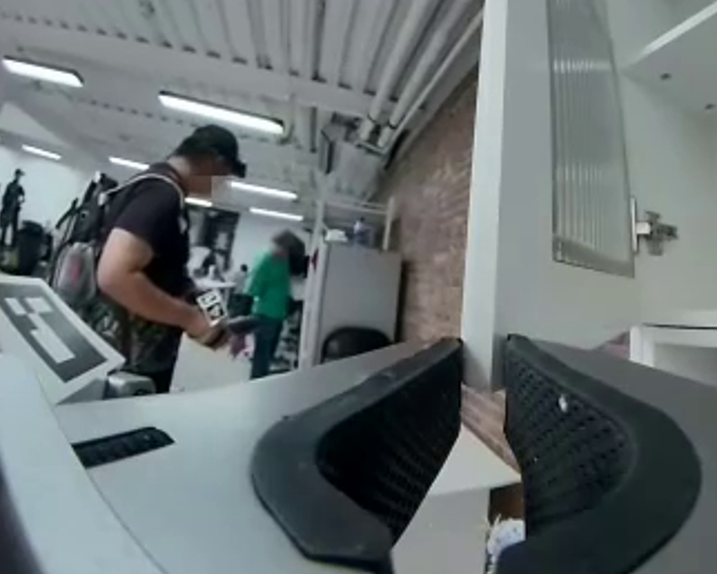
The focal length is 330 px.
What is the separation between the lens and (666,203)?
26.7 centimetres

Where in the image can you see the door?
(535,101)

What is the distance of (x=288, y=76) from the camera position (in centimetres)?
263.3

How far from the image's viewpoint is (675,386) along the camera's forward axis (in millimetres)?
63

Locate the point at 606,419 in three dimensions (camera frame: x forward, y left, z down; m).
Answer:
(0.063, -0.051, 0.034)

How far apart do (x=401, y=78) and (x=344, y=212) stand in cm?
124.3

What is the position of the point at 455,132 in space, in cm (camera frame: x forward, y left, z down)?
(168.4, -51.1, -85.2)

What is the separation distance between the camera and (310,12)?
179.3cm

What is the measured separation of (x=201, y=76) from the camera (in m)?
2.67

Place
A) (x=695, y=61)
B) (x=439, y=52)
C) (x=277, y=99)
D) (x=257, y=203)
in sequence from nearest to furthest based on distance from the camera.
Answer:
(x=695, y=61)
(x=439, y=52)
(x=277, y=99)
(x=257, y=203)

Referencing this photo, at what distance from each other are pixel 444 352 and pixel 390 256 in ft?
7.18

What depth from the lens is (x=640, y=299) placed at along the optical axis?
10.21 inches

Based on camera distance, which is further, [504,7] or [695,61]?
[695,61]

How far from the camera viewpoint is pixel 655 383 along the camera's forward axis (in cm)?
6.6

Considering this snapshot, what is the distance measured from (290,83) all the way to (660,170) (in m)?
3.03

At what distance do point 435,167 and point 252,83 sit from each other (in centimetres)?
190.2

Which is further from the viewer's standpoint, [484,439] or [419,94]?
[419,94]

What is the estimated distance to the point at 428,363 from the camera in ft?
0.34
